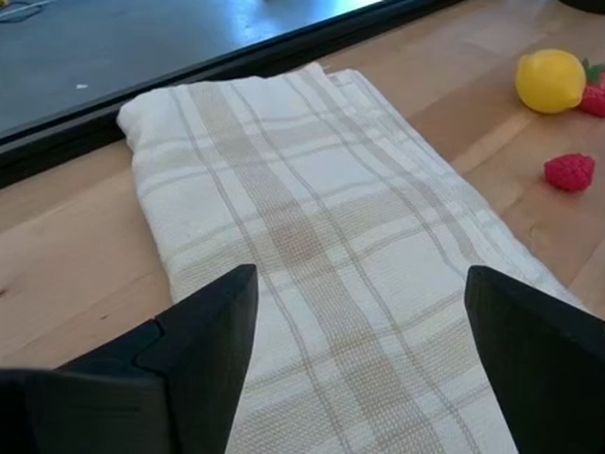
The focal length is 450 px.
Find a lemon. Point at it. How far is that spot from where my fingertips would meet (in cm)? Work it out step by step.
Where the fingertips would meet: at (357, 286), depth: about 11.0 cm
Lemon: at (551, 78), depth: about 32.1 cm
Forward = object depth - fingertip depth = 32.1 - 11.0 = 21.1 cm
Right of the fingertips: about 15.9 cm
Down from the fingertips: about -11.2 cm
Distance = sqrt(forward^2 + right^2 + down^2) = sqrt(21.1^2 + 15.9^2 + (-11.2)^2) = 28.7 cm
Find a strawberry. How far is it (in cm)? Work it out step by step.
Position in the image: (597, 104)
Edge pixels: (595, 115), (600, 64)
Size in the image = sqrt((600 - 595)^2 + (115 - 64)^2) = 51 px
True size: about 3.8 cm
Distance from the camera = focal length * true size / size in the image = 450 * 3.8 / 51 = 33.5 cm
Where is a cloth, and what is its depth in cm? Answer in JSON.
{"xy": [294, 183], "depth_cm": 24.1}
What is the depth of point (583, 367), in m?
0.06
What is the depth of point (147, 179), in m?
0.24
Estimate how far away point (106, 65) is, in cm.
190.1
